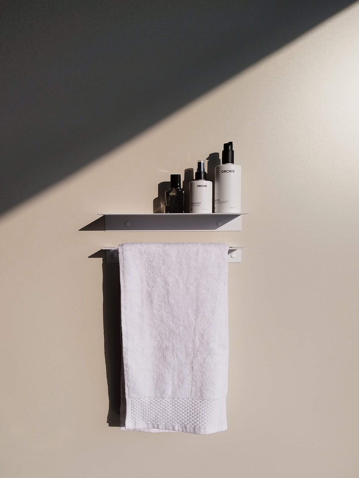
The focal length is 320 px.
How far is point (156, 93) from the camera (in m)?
0.91
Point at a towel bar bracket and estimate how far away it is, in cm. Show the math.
Location: (231, 254)
Opposite edges: (106, 254), (240, 254)
Size in pixels = 240 − 106 = 134 px
Actual size ≈ 38.8 cm
Distance from the camera = focal length × actual size / size in pixels = 320 × 38.8 / 134 = 92.7 cm
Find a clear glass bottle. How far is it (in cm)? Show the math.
Location: (175, 196)
Opposite edges: (175, 174), (175, 212)
Size in pixels = 212 − 174 = 38 px
Actual size ≈ 10.4 cm
Distance from the camera = focal length × actual size / size in pixels = 320 × 10.4 / 38 = 87.6 cm
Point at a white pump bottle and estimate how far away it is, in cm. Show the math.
Location: (228, 182)
Opposite edges: (228, 213), (229, 142)
Size in pixels = √((229 − 228)² + (213 − 142)²) = 71 px
Actual size ≈ 19.1 cm
Distance from the camera = focal length × actual size / size in pixels = 320 × 19.1 / 71 = 86.1 cm
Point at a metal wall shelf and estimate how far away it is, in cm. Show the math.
Location: (173, 221)
Opposite edges: (105, 223), (240, 221)
Size in pixels = √((240 − 105)² + (223 − 221)²) = 135 px
Actual size ≈ 39.1 cm
Distance from the camera = focal length × actual size / size in pixels = 320 × 39.1 / 135 = 92.7 cm
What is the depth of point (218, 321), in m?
0.89
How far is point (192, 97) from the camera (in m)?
0.92
